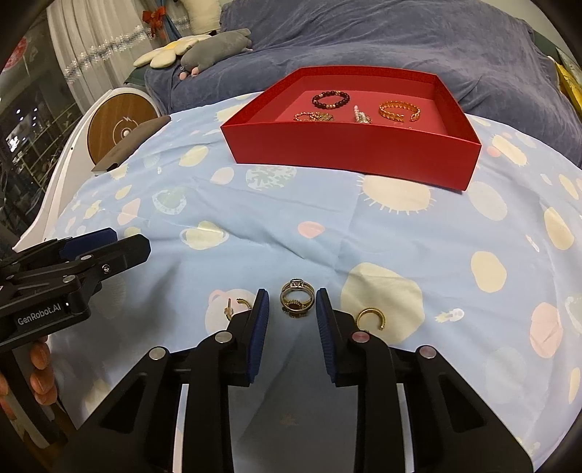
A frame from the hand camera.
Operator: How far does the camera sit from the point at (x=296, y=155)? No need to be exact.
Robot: 20 cm
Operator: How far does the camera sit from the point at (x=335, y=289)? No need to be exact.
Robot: 13 cm
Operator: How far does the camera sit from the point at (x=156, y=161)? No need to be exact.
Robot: 30 cm
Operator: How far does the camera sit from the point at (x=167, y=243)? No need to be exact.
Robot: 18 cm
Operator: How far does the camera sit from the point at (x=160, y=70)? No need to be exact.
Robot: 82 cm
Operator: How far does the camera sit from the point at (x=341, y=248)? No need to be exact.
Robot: 14 cm
